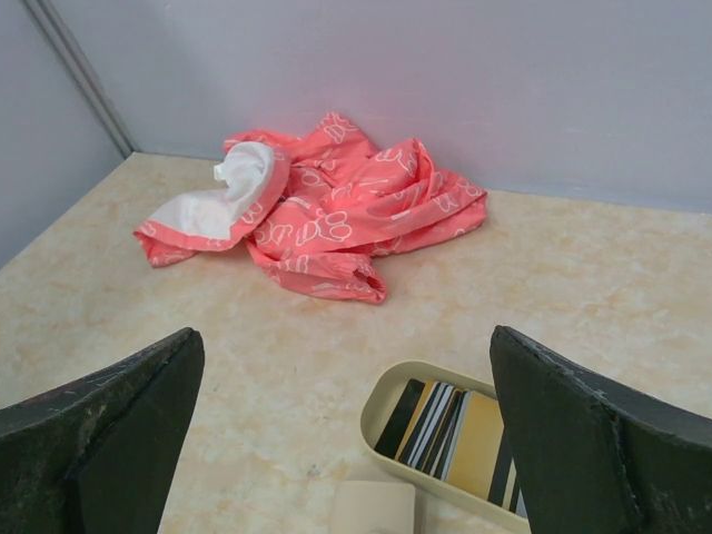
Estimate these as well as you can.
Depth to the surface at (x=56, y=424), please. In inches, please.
3.0 in

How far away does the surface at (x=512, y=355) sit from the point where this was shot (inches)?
5.1 in

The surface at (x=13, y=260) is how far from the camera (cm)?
79.1 cm

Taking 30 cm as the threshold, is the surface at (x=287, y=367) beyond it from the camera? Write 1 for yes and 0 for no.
1

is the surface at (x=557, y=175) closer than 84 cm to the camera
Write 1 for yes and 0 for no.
1

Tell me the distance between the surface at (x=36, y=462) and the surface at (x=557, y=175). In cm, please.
65.5 cm

